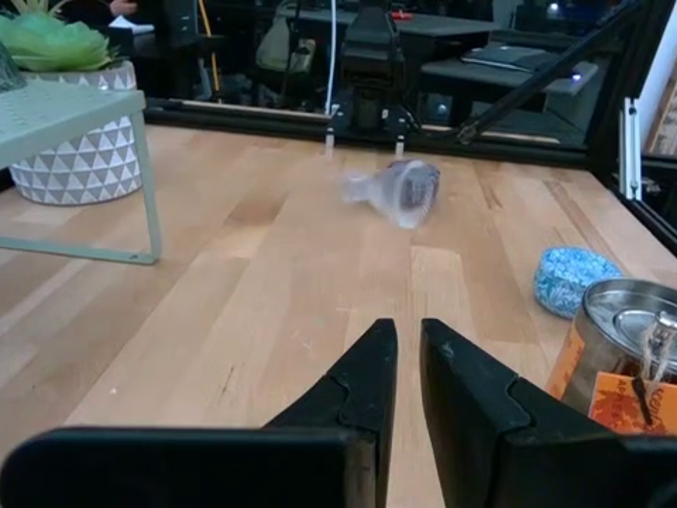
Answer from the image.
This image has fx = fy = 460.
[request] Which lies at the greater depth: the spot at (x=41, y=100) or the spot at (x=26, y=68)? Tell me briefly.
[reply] The spot at (x=26, y=68) is the farther one.
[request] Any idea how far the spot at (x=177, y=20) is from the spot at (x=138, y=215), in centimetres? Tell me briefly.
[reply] Roughly 229.6 centimeters in a straight line.
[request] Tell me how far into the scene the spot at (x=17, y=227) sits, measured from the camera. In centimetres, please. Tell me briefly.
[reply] Around 44.3 centimeters.
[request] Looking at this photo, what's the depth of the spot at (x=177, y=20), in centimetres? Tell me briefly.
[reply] It's about 236.8 centimeters away.
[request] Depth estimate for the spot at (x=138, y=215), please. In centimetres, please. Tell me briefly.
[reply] 47.8 centimeters or so.
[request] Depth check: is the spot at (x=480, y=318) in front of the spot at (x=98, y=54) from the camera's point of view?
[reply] yes
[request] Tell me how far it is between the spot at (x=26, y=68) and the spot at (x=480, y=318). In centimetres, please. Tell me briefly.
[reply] Roughly 45.2 centimeters in a straight line.
